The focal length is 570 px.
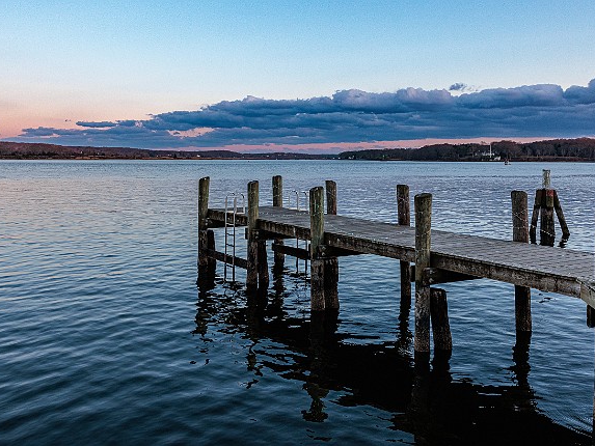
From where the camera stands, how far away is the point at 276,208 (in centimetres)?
2324

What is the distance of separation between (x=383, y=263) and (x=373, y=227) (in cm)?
769

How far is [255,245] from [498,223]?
22.4m

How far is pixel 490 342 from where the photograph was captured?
14.4 metres

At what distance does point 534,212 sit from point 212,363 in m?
21.9

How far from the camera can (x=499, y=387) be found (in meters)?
11.7

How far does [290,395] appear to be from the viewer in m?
11.1

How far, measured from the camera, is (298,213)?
70.1ft

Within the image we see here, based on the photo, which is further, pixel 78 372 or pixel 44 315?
pixel 44 315

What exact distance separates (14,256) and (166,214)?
62.6ft

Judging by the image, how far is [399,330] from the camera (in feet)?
50.5

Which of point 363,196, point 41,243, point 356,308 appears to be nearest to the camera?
point 356,308

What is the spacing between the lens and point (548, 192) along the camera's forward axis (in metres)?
27.1

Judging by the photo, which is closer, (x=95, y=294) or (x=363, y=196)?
(x=95, y=294)

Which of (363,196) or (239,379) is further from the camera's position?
(363,196)

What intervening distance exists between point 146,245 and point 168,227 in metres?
6.95

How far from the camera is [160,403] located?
33.8ft

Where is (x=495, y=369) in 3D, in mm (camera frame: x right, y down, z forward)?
(4214, 3138, 12600)

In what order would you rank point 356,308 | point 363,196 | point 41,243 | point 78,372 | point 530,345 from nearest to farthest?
1. point 78,372
2. point 530,345
3. point 356,308
4. point 41,243
5. point 363,196

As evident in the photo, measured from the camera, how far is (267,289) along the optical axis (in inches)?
772

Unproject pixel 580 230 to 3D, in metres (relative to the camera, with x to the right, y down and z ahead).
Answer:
(16.27, 0.45, 34.37)

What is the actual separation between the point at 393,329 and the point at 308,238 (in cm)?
338

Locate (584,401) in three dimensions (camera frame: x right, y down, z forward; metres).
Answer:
(5.26, 3.30, 11.00)
